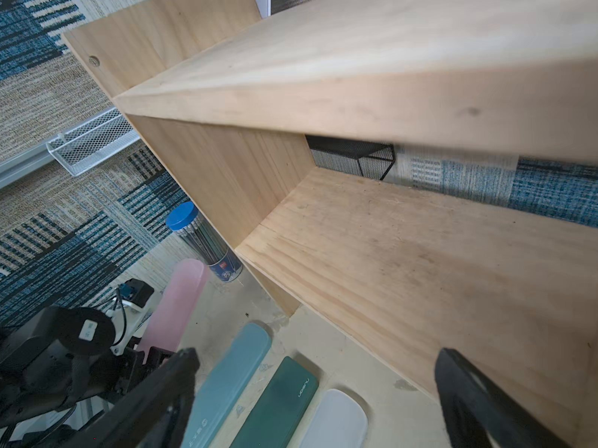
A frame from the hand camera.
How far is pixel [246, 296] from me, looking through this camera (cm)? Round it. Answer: 61 centimetres.
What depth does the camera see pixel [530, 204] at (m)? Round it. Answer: 0.44 metres.
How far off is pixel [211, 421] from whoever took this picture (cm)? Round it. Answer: 45 centimetres.
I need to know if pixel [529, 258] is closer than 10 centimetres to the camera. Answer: No.
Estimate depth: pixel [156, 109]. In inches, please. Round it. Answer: 7 inches.
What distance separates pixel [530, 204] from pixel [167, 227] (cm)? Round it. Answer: 84 centimetres.
